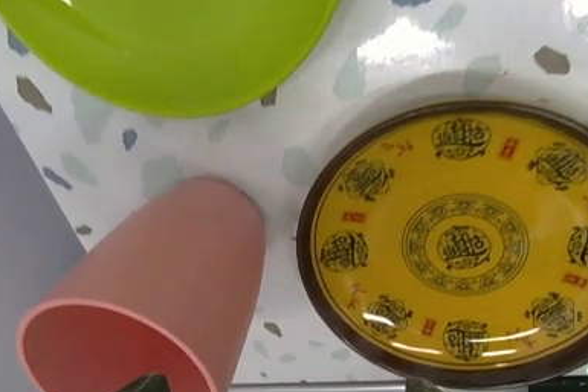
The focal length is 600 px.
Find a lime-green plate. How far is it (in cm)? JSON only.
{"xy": [171, 12], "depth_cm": 22.3}
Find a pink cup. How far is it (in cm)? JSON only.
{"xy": [161, 298], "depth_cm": 20.3}
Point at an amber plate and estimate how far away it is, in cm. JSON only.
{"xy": [472, 244], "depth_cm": 26.5}
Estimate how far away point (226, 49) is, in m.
0.23
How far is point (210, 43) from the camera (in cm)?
22.6
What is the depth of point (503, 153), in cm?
23.5
